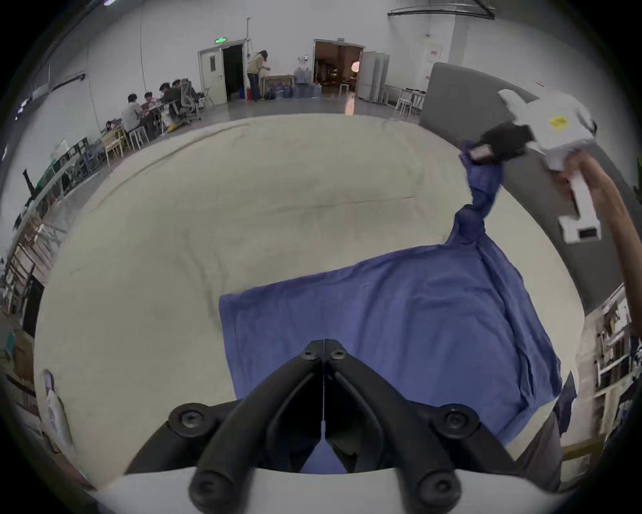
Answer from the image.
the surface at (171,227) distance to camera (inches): 12.0
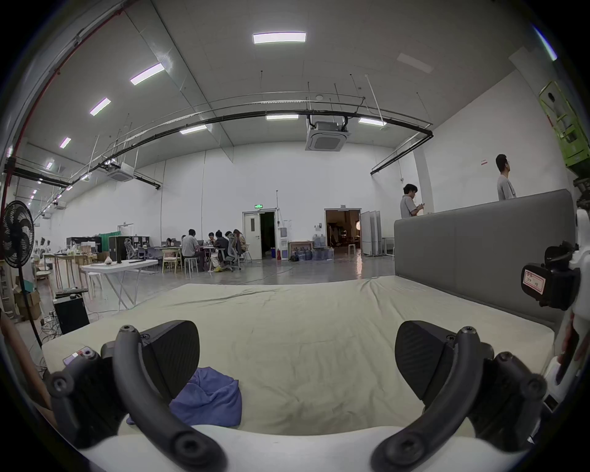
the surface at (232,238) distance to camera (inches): 191.0
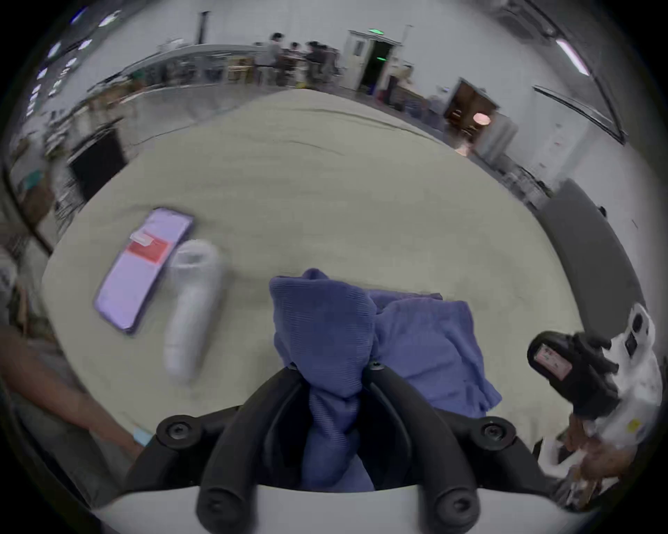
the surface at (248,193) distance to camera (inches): 10.0
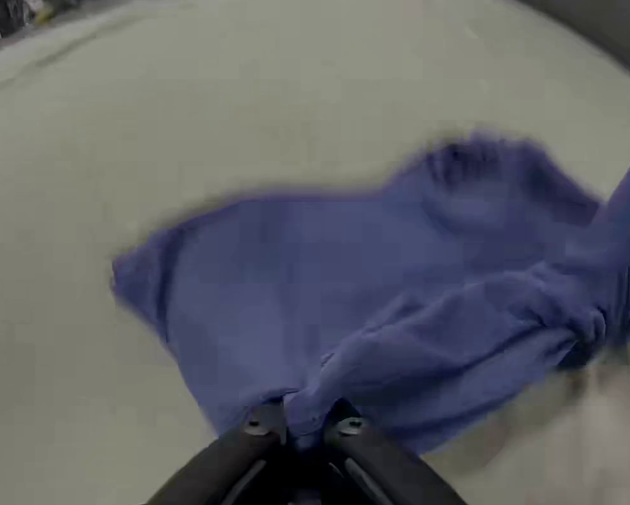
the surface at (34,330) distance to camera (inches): 9.2
